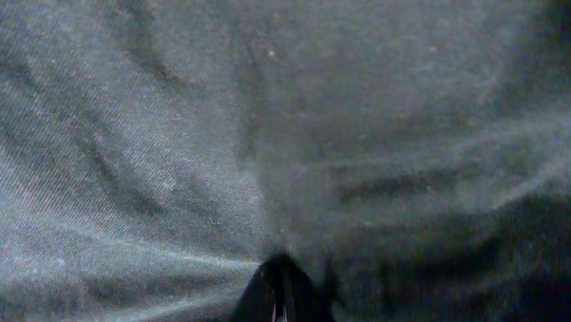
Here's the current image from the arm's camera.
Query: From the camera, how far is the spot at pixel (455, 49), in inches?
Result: 3.2 inches
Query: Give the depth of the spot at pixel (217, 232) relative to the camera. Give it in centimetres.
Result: 9.5 centimetres
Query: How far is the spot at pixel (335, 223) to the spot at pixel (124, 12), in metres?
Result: 0.075 metres
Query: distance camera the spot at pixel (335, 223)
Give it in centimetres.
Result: 9.9 centimetres
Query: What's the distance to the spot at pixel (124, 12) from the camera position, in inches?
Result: 2.8 inches
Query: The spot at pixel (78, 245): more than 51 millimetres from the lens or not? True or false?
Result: true
